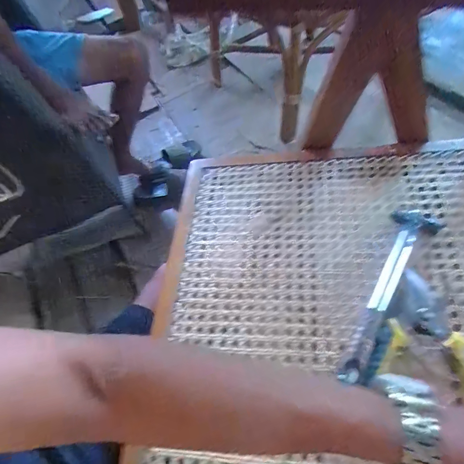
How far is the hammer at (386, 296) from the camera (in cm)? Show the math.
Edge pixels: (428, 213), (368, 385)
True span parallel to the image plane: about 21.3 cm
Span in the image = sqrt((428 - 368)^2 + (385 - 213)^2) = 182 px
Focal length: about 340 px
Depth = focal length * true span / span in the image = 340 * 21.3 / 182 = 39.8 cm
